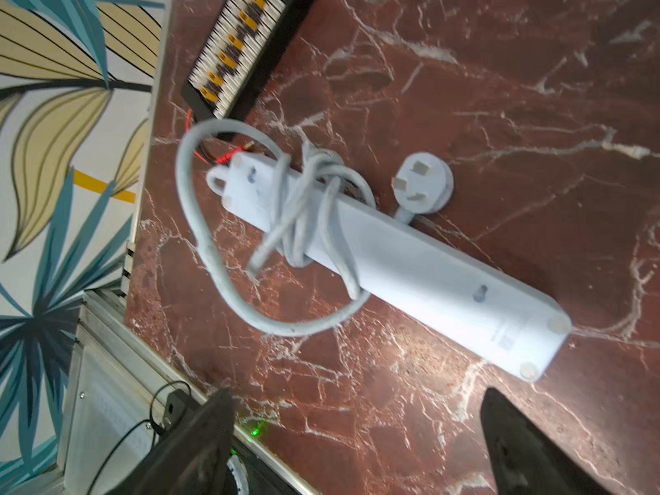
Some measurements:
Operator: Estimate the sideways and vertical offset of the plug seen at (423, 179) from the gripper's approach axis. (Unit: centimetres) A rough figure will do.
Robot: Right 4 cm; up 4 cm.
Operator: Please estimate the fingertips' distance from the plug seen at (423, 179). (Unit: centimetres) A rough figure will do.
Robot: 13 cm.
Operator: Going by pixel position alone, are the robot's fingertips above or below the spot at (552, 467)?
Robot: Above.
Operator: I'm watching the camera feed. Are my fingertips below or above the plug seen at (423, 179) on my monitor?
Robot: Below.
